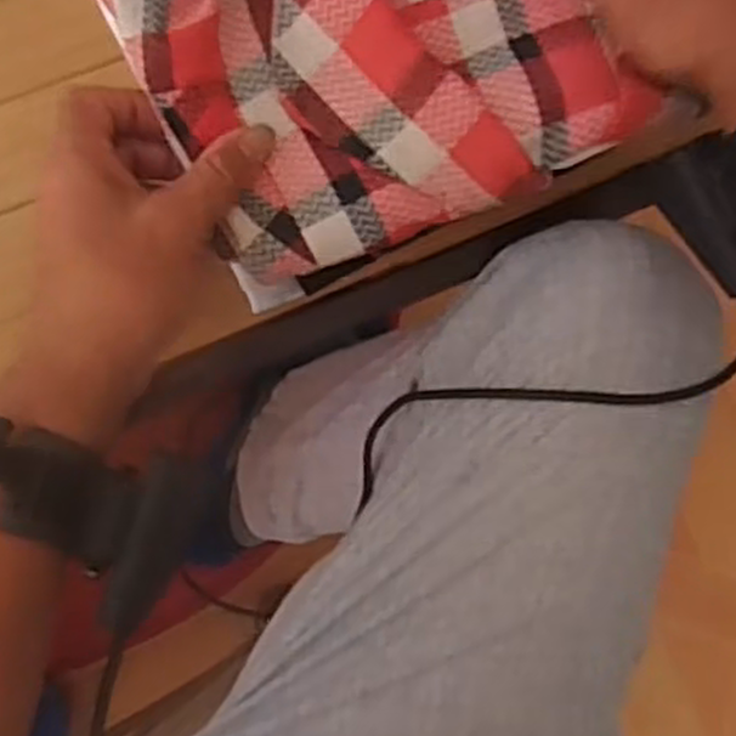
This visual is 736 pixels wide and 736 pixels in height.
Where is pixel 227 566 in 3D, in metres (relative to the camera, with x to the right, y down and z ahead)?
(-0.116, 0.163, 0.785)

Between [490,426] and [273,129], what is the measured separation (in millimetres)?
168

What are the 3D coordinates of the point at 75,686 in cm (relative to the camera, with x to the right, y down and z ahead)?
(-24.7, 26.9, 79.5)

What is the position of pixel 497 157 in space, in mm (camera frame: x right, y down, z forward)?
(52, -87, 406)

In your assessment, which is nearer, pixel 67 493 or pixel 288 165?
pixel 67 493

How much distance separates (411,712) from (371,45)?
0.292m

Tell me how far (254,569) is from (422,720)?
0.364m

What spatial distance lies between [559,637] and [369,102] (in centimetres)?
25.0

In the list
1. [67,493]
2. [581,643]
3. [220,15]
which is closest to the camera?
[67,493]

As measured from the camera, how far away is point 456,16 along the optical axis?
1.375ft

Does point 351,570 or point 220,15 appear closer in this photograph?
point 220,15

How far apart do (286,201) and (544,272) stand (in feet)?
0.445

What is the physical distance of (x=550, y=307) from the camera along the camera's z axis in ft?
1.496

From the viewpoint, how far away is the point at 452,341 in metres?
0.487

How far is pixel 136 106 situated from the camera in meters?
0.410

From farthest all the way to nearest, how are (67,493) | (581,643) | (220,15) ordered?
(581,643)
(220,15)
(67,493)

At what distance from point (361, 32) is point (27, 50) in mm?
178

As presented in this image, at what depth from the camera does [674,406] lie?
1.492 feet

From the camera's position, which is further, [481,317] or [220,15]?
[481,317]

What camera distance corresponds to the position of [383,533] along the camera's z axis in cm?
47.3

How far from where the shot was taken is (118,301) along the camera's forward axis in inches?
13.41

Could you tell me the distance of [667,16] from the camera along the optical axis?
0.392 meters

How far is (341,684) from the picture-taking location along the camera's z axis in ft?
1.489
